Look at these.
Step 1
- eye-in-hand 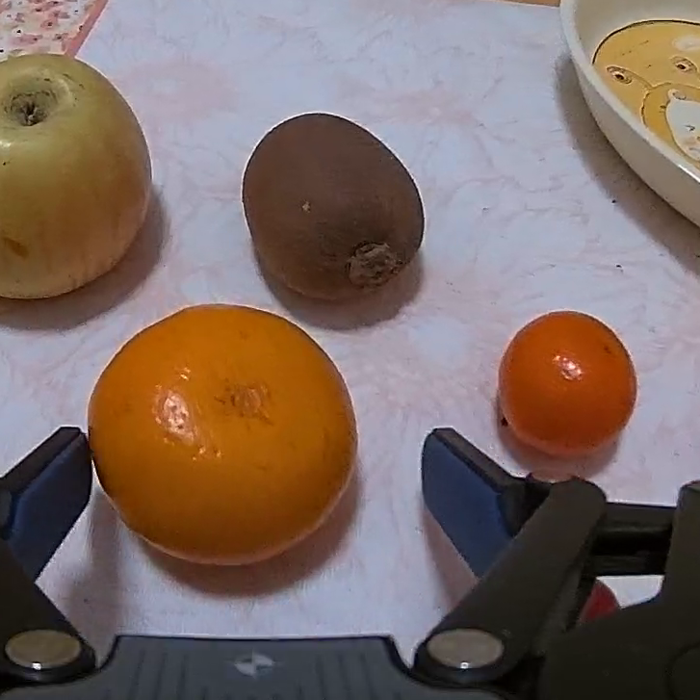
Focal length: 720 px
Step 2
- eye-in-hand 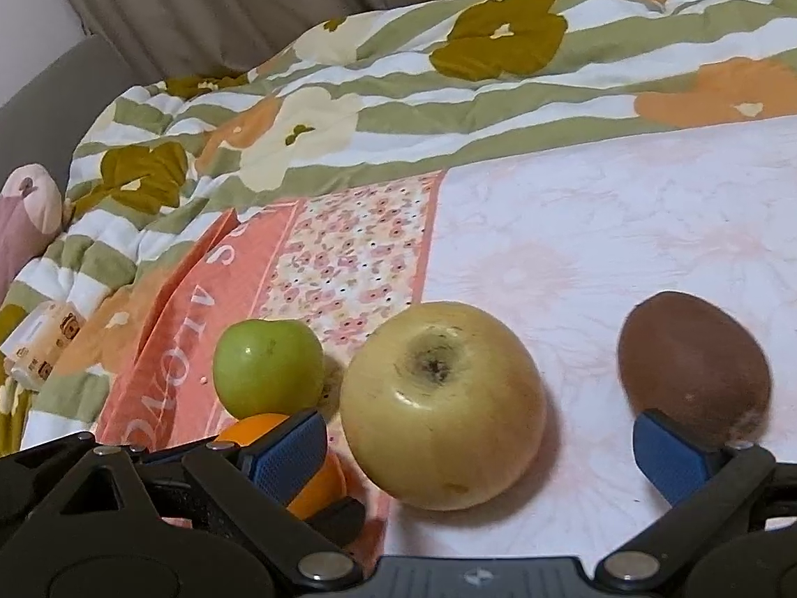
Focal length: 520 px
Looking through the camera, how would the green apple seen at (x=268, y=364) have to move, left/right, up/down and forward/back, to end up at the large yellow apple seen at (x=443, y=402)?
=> 7.6 cm right; 0.3 cm down; 5.0 cm back.
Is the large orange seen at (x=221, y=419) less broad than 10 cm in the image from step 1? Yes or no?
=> Yes.
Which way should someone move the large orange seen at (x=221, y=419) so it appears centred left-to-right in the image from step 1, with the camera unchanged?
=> Right.
